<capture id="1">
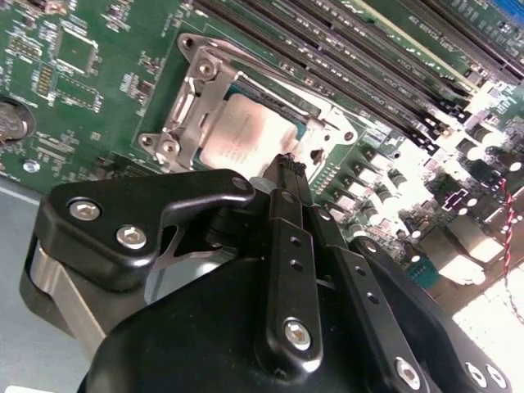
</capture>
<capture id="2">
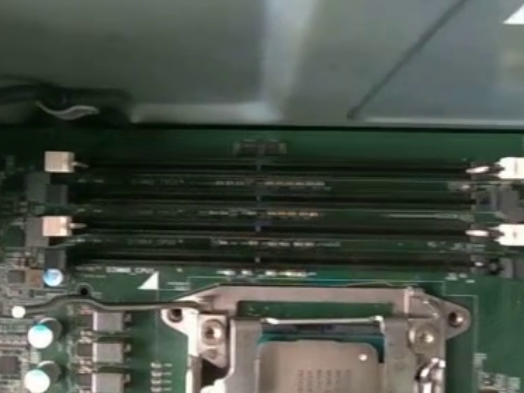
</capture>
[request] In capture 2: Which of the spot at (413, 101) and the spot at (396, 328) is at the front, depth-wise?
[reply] spot at (413, 101)
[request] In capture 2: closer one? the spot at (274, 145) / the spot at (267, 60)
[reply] spot at (267, 60)
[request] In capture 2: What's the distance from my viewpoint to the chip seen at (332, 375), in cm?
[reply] 17.9
